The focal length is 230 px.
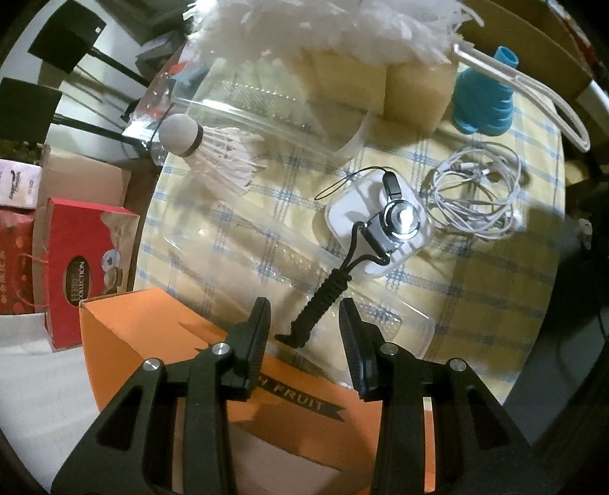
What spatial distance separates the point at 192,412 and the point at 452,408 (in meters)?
0.076

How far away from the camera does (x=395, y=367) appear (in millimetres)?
67

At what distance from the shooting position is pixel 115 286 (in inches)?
19.50

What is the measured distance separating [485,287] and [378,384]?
14.9 centimetres

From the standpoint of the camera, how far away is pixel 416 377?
0.060m

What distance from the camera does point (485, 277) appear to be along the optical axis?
0.148 metres

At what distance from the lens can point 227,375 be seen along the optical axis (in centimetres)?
6.6

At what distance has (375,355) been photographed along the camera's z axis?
75 mm

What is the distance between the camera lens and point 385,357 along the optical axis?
72 millimetres

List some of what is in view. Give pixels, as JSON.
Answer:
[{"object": "braided cord lanyard", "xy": [324, 301]}, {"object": "matt orange cardboard box", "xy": [160, 335]}]

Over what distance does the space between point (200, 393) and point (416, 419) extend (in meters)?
0.060

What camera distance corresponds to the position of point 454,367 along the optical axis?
61 mm

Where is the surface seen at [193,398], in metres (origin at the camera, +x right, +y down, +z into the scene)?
(-0.030, 0.041, 0.051)

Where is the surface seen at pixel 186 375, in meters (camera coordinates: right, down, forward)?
(-0.039, 0.042, 0.063)
